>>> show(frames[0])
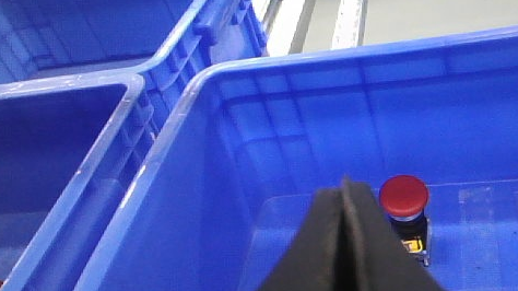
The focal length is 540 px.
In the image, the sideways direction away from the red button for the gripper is left.
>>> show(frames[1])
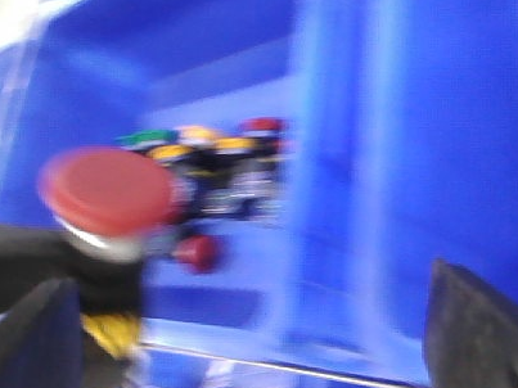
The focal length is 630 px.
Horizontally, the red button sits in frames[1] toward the left.
